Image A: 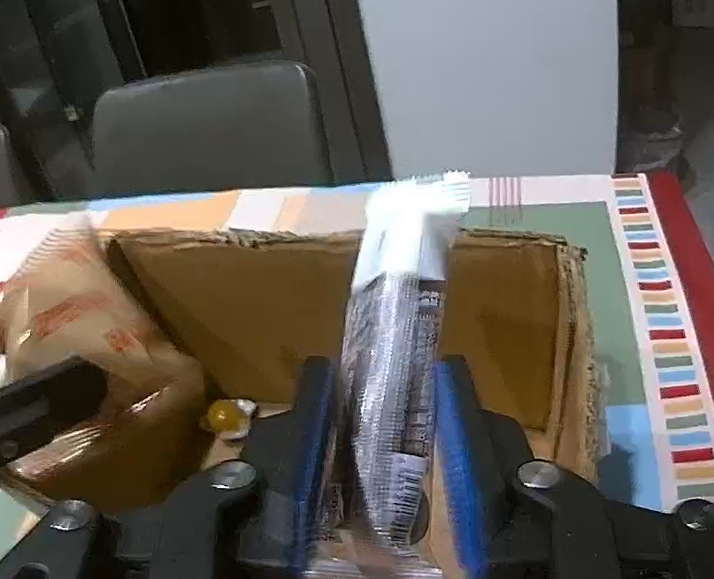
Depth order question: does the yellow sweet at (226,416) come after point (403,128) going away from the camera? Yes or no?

no

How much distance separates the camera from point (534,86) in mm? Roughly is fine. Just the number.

1173

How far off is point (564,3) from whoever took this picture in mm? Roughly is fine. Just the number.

1015

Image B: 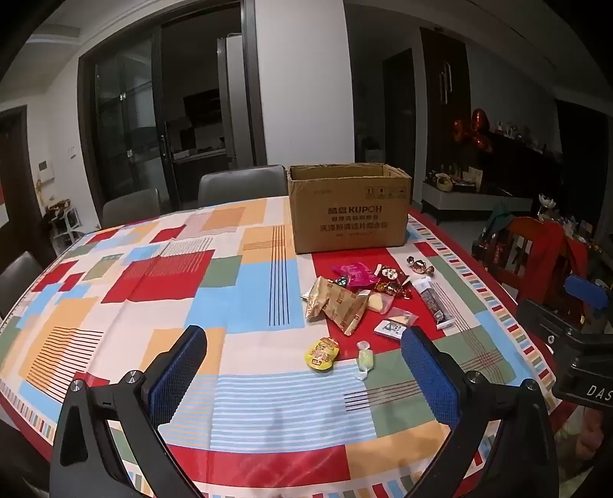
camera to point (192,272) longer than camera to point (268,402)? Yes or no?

yes

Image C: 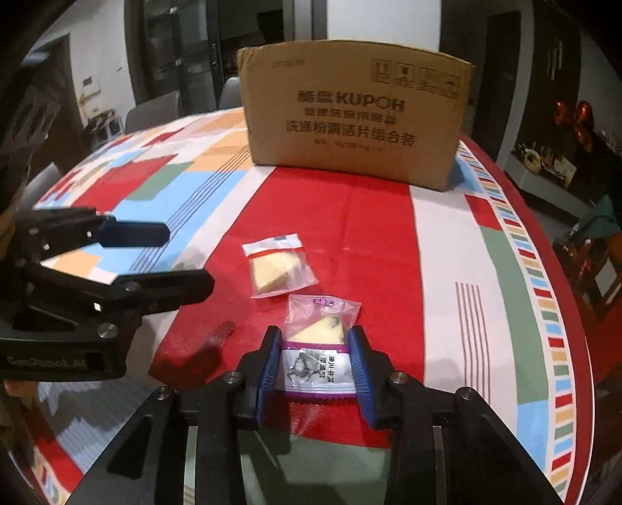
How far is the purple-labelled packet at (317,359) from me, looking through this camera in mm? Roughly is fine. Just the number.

110

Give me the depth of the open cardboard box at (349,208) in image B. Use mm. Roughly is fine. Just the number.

418

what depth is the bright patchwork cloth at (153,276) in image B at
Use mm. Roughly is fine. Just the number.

440

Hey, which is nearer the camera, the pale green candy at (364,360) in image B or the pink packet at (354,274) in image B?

pale green candy

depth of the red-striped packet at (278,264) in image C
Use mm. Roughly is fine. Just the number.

155

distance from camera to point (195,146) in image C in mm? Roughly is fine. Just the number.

359

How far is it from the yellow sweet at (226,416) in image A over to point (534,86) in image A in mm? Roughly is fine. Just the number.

1127

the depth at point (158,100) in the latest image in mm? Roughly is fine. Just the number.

621

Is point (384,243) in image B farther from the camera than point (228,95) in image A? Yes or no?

no

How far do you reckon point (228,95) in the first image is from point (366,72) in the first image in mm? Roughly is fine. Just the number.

713

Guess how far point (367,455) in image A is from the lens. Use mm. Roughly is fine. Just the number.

113

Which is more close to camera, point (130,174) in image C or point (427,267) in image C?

point (427,267) in image C

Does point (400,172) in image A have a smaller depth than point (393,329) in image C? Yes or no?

no

